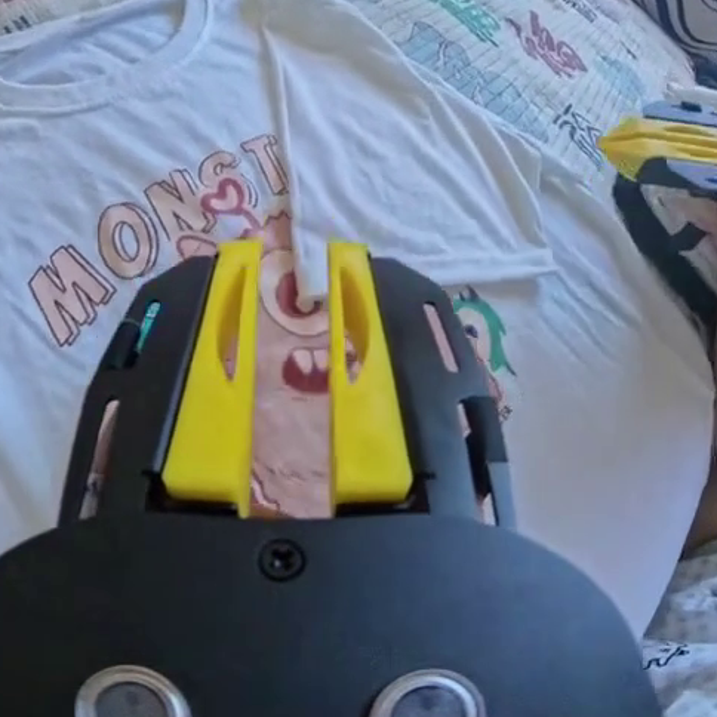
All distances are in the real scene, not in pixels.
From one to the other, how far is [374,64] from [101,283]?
0.290 m

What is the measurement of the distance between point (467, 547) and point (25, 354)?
228 mm

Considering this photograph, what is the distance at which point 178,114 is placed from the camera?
0.226m

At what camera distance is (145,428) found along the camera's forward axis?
0.070 meters

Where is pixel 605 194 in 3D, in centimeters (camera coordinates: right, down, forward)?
(27.2, -15.4, 38.3)

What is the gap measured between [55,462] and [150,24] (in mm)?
327

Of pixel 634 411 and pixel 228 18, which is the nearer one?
pixel 228 18

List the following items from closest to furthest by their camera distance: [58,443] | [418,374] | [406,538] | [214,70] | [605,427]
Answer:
[406,538] → [418,374] → [58,443] → [214,70] → [605,427]

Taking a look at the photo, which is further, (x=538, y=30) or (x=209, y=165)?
(x=538, y=30)

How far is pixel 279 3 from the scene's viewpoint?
27.7 cm

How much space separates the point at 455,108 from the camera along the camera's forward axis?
323mm

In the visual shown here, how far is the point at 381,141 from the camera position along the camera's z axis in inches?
11.16

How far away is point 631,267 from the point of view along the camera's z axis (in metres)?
0.373

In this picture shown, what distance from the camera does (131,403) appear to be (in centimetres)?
7.3

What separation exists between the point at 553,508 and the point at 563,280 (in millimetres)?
180

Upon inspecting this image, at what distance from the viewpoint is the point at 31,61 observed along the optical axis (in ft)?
0.605

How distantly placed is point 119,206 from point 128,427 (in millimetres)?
196

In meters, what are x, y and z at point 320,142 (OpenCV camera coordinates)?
(-0.024, -0.150, 0.262)

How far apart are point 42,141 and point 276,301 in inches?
7.50

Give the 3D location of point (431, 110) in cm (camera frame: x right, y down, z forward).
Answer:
(7.0, -20.8, 31.1)

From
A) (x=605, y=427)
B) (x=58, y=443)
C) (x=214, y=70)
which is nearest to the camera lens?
(x=58, y=443)

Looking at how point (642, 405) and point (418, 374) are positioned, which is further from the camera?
point (642, 405)

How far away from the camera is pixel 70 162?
0.196 meters
